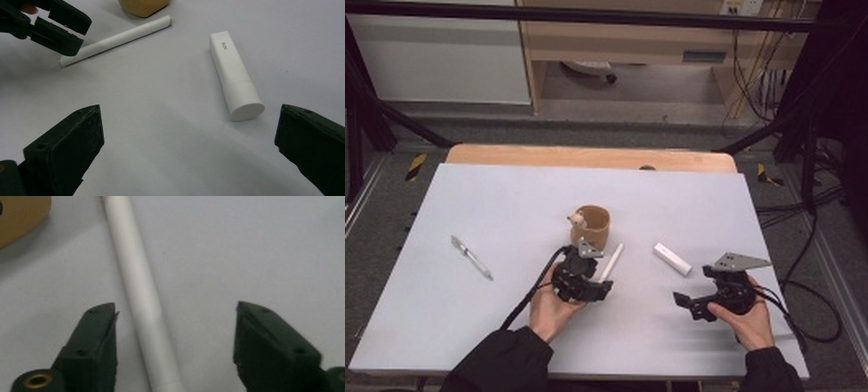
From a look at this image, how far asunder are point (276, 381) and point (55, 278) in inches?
3.91

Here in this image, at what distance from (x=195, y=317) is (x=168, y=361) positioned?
0.086ft

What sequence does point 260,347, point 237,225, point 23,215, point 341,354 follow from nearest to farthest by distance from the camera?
point 260,347, point 23,215, point 341,354, point 237,225

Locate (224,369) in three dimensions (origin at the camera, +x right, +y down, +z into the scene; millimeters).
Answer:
(22, 32, 130)

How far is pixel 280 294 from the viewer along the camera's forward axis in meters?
0.151

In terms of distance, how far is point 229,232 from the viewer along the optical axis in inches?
6.36

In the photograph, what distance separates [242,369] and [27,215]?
0.103 meters

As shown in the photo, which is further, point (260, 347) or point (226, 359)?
point (226, 359)

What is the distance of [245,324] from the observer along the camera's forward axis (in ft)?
0.299

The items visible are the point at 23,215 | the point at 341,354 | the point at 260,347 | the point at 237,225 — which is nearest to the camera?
the point at 260,347

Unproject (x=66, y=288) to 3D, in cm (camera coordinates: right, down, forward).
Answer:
(-4.7, -0.2, 13.2)

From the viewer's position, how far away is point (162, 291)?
0.459ft

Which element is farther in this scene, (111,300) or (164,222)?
(164,222)

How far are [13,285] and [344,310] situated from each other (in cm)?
15.3

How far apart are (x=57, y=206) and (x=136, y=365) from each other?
0.087 m

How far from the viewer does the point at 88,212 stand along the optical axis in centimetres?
15.1

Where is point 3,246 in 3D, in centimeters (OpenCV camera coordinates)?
(-7.4, -2.1, 12.9)

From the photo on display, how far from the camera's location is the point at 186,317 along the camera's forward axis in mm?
137

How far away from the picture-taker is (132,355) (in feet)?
0.410

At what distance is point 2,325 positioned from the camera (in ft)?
0.392

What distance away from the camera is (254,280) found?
0.499ft
